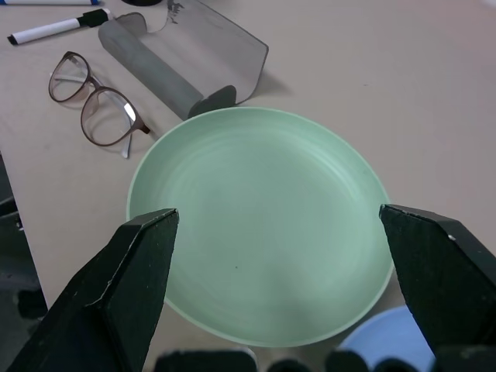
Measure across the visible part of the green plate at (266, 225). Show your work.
Physical span ≈ 17.8 cm
Edge pixels: (214, 111), (319, 340)
Apparent span = sqrt((319 - 214)^2 + (340 - 111)^2) = 252 px
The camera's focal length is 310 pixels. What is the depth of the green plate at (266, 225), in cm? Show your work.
Distance from the camera = focal length * physical span / apparent span = 310 * 17.8 / 252 = 21.9 cm
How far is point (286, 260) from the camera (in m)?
0.210
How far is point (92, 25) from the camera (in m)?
0.335
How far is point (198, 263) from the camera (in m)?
0.195
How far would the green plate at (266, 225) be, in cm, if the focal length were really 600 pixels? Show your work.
Distance from the camera = focal length * physical span / apparent span = 600 * 17.8 / 252 = 42.4 cm
